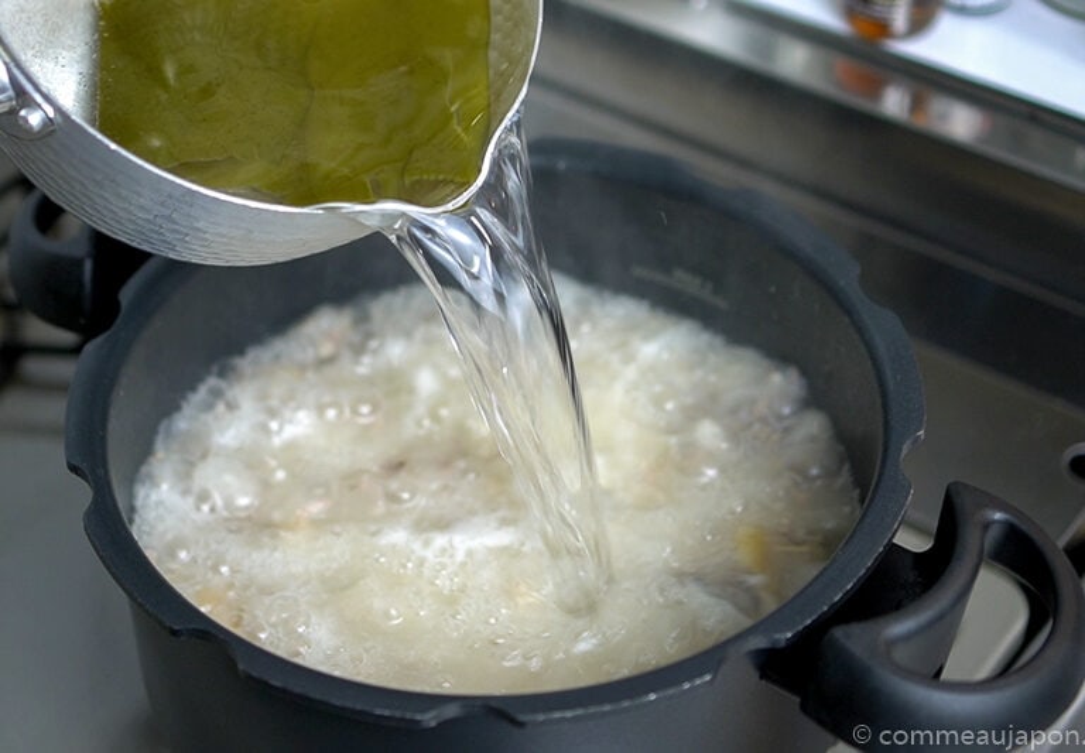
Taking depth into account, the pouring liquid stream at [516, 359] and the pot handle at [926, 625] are seven inches apart.
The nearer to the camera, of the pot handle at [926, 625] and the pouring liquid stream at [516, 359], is the pot handle.
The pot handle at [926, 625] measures three inches across.
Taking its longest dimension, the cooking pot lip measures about nine inches.
